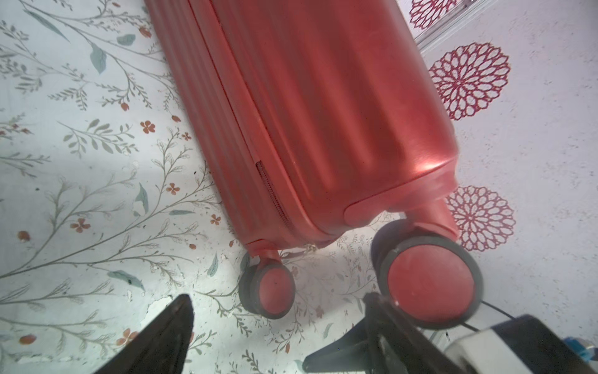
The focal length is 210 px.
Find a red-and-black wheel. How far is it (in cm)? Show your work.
Pixel: (266, 285)
Endpoints: (239, 290), (295, 290)
Size in pixels = 295 - 239 = 56 px
Real size ≈ 6.6 cm
Depth = focal length * real size / size in pixels = 210 * 6.6 / 56 = 24.8 cm
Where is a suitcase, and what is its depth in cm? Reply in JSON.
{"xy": [318, 117], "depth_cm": 14.6}
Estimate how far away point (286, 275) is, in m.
0.246
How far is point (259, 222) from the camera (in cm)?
20.8
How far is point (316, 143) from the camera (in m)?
0.150
